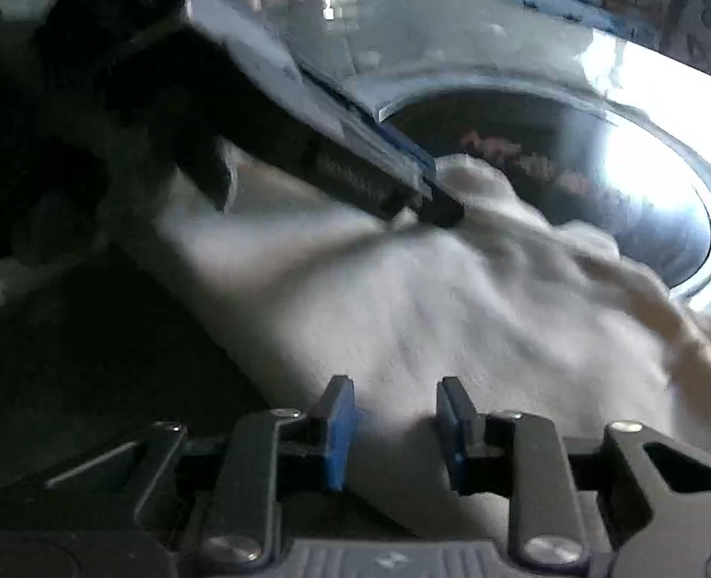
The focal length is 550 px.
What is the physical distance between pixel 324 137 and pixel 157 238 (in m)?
0.092

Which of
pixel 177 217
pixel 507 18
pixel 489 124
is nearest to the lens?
pixel 177 217

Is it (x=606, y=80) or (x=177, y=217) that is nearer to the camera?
(x=177, y=217)

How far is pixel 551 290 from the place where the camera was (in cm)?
21.3

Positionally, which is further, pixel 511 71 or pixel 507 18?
pixel 507 18

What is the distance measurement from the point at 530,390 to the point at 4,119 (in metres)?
0.197

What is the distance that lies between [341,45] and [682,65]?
37.6 centimetres

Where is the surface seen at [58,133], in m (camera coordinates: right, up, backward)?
(-0.097, 0.048, -0.153)

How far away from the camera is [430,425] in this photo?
152 mm

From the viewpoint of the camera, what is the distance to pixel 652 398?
6.72 inches

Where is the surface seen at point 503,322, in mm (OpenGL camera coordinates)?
(55, -13, -200)

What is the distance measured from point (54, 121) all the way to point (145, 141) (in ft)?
0.106

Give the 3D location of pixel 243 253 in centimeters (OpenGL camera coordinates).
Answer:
(-4.4, 1.4, -21.3)

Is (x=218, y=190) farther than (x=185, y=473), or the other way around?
(x=218, y=190)

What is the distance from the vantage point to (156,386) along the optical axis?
0.643 ft

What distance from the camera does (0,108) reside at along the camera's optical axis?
14.3cm

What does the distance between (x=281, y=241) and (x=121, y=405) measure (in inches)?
3.60

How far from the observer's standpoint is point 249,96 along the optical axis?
14.6 centimetres

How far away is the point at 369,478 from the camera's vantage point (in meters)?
0.146

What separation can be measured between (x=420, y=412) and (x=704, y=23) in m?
1.767

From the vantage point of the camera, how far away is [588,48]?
48.6 cm

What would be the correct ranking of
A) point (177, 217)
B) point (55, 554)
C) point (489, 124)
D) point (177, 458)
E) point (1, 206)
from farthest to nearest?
point (489, 124) → point (177, 217) → point (1, 206) → point (177, 458) → point (55, 554)

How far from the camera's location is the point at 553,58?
45.7cm
